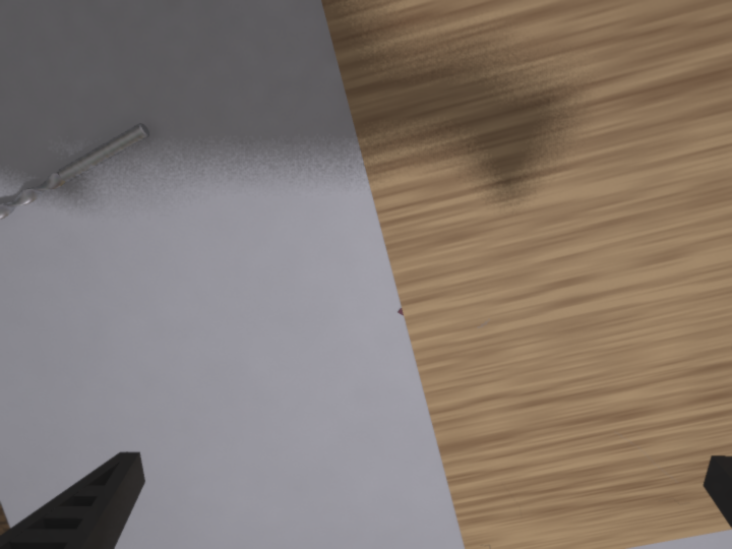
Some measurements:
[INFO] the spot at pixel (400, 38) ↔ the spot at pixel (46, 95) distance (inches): 4
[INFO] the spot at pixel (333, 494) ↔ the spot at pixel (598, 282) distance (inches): 5
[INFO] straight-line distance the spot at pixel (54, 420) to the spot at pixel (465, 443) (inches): 6
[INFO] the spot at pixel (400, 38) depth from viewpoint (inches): 6
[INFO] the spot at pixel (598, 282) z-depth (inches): 7
